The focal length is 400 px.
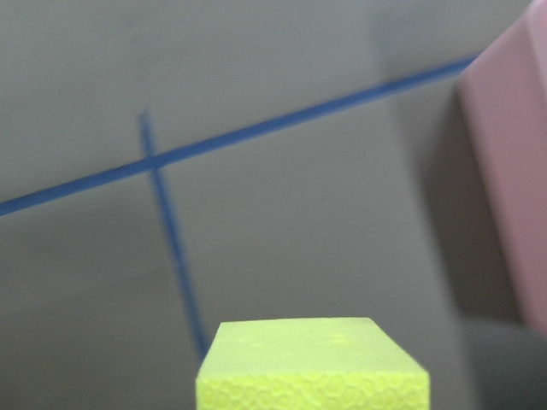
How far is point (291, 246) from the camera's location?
0.310m

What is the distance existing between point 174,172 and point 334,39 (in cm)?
16.4

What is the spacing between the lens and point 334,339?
0.115 m

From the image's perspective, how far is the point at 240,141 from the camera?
31.0 cm

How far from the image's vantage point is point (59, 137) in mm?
303

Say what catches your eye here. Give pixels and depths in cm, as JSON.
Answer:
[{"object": "block", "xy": [312, 364], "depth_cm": 9.6}]

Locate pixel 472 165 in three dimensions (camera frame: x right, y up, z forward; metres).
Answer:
(0.158, 0.034, 0.317)

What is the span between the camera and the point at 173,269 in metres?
0.305

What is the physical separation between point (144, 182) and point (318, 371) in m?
0.247

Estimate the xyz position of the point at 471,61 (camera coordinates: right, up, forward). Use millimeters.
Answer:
(159, 117, 319)

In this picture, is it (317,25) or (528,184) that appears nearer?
(528,184)

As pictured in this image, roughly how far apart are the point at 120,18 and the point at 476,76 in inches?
11.07

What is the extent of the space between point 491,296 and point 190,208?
0.249 metres

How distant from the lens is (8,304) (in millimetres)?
300

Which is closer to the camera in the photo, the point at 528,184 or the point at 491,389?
the point at 528,184

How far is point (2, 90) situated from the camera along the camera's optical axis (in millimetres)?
302

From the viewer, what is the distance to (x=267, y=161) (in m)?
0.310
